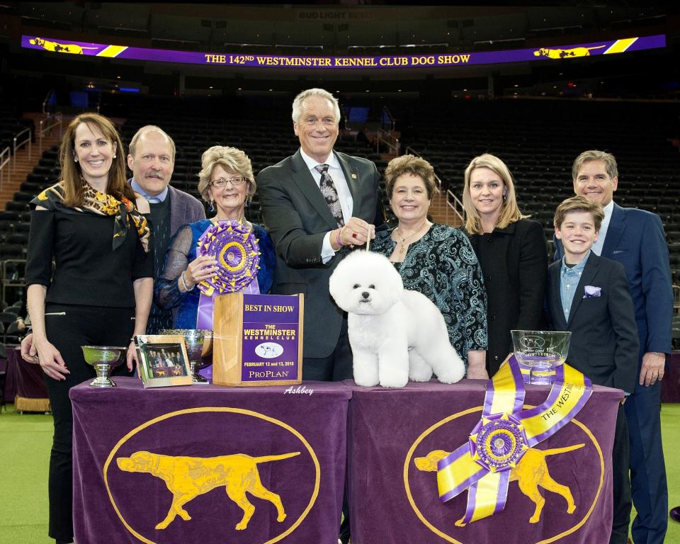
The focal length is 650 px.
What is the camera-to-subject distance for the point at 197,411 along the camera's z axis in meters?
1.81

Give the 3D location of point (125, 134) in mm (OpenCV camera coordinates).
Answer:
(-4913, -3132, 14781)

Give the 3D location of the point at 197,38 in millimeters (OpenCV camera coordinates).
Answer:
(-4312, -7087, 19641)

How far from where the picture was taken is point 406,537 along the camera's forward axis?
186 centimetres

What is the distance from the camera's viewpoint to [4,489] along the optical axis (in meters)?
3.47

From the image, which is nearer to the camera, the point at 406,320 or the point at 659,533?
the point at 406,320

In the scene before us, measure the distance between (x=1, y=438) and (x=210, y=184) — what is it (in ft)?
11.4

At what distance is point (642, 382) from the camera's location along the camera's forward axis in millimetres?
2475

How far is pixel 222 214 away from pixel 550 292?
129cm

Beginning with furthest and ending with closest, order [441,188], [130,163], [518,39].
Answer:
[518,39], [441,188], [130,163]

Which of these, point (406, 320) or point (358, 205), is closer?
point (406, 320)

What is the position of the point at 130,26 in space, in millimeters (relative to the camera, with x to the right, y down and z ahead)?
(-6295, -7381, 19453)

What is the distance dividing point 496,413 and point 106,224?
142 cm

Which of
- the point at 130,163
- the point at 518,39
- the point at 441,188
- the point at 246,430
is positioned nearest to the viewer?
the point at 246,430

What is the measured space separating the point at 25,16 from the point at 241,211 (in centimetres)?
1893

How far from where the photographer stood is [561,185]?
1409cm

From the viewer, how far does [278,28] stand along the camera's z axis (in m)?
19.9

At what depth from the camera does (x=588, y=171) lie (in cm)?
272

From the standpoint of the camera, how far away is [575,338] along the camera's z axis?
233cm

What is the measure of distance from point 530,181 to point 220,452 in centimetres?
1330

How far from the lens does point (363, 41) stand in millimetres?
20125

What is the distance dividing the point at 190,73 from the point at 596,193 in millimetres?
18651

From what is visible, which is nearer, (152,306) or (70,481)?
(70,481)
